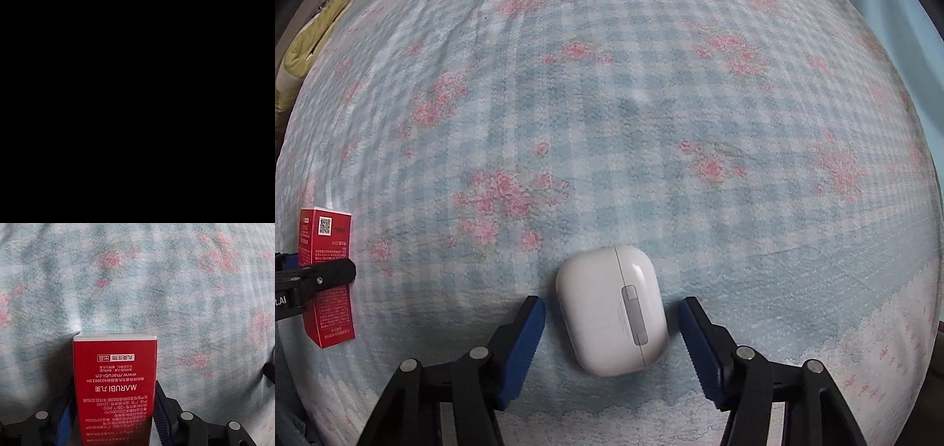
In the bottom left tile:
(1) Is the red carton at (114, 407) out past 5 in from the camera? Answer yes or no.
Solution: no
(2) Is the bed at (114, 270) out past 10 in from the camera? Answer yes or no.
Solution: no
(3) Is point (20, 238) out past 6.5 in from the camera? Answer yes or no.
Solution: no
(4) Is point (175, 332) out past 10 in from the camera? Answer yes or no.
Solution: no
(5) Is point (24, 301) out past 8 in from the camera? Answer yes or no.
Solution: no
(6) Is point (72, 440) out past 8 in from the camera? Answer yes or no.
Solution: no
